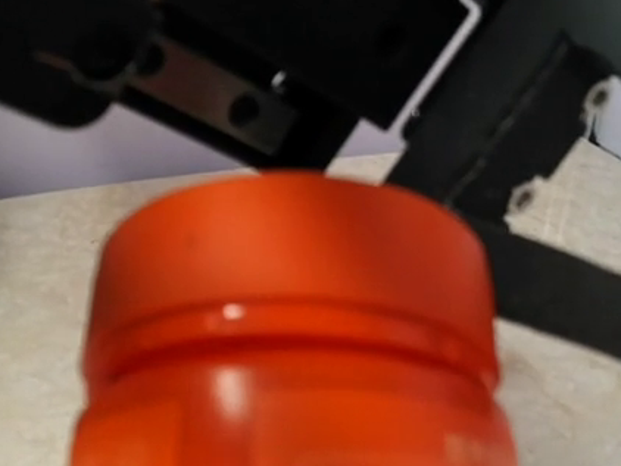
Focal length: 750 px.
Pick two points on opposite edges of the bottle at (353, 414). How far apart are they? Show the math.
Physical span ~ 4.3 cm
Edges: (84, 414), (502, 414)
Span in the image = 502 - 84 = 418 px
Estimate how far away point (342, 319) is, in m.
0.068
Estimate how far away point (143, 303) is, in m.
0.074
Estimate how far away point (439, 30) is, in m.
0.113
